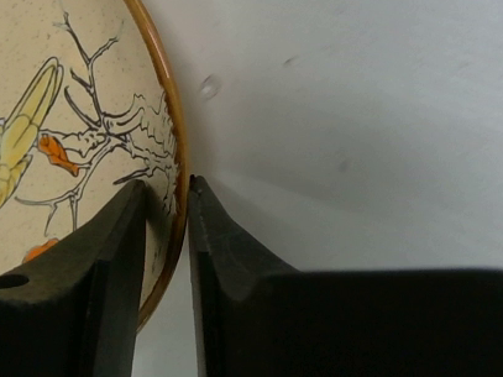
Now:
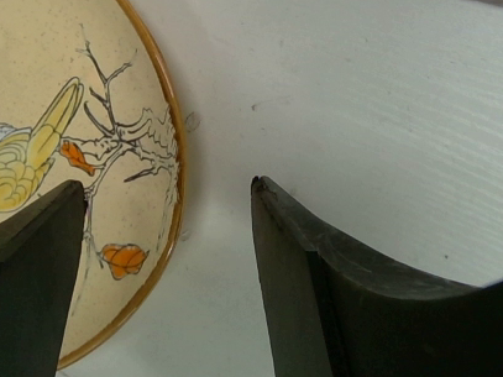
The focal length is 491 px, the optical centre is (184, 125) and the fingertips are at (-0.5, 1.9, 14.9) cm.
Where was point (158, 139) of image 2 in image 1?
[152, 134]
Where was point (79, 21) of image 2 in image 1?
out of view
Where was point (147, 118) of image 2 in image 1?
[139, 106]
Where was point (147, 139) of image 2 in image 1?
[140, 132]
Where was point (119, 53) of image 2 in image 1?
[103, 26]
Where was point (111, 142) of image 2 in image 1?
[98, 136]
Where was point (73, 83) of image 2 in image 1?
[51, 65]
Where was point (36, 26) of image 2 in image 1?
out of view
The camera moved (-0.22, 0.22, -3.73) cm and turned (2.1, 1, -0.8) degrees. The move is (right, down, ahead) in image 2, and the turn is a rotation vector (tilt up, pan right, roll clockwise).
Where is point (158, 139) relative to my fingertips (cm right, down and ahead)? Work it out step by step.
Same point in image 1: (152, 134)
Lens distortion: small
Corrected for the turn = (152, 134) rotated by (-2.1, -1, 0.8) degrees = (143, 152)
Disparity in x = 143 - 158 = -15 px
Pixels from centre = 143 - 184 = -41 px
Depth = (focal length · move right - pixels from centre · move ahead) / disparity = (491 · (-0.22) - (-41) · (-3.73)) / (-15) = (-108.02 - 152.93) / (-15) = -260.95 / (-15) = 17.4 cm
Right of the camera = (x - centre x) · depth / focal length = (158 - 184) · 17.4 / 491 = -0.9 cm
Down from the camera = (y - centre y) · depth / focal length = (139 - 125) · 17.4 / 491 = 0.5 cm
From the fingertips = (right, down, depth) - fingertips = (-0.9, 0.5, 17.4) - (-0.5, 1.9, 14.9) = (-0.4, -1.4, 2.5) cm
If I closed now, would that point be between the fingertips? no
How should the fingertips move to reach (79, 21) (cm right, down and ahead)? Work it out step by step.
Same point in image 1: out of view, so can't triangulate
Depth by eye ≈ 19.9 cm
Right of the camera = (x - centre x) · depth / focal length = (79 - 184) · 19.9 / 491 = -4.3 cm
Down from the camera = (y - centre y) · depth / focal length = (21 - 125) · 19.9 / 491 = -4.2 cm
From the fingertips = (right, down, depth) - fingertips = (-4.3, -4.2, 19.9) - (-0.5, 1.9, 14.9) = (-3.8, -6.1, 5.0) cm
If I closed now, would that point be between the fingertips? no
